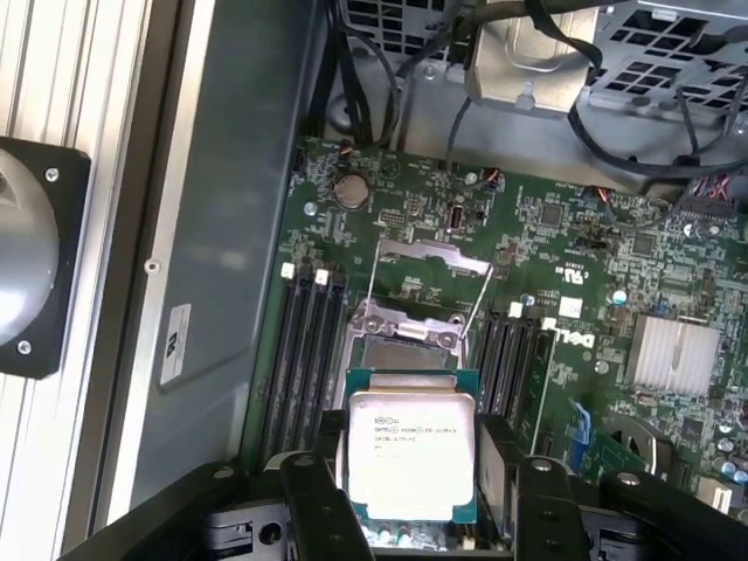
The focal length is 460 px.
When sorting by increasing size, is it an error if the coin battery near [353, 191] comes earlier than the finned silver heat sink near [672, 351]?
=> No
True or false: the coin battery near [353, 191] is not larger than the finned silver heat sink near [672, 351] in real life?
=> True
